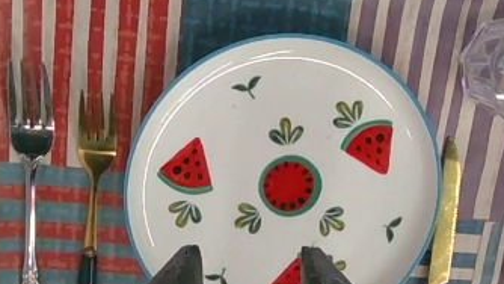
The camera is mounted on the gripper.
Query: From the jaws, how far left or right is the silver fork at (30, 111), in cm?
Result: Left 13.5 cm
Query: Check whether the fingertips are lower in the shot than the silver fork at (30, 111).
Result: Yes
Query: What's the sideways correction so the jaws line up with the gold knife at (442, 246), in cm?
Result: Right 13.5 cm
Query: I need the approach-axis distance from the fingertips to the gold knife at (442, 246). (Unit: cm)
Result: 15.3 cm
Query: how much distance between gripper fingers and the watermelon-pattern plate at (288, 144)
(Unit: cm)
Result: 23.8 cm
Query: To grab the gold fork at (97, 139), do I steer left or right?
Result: Left
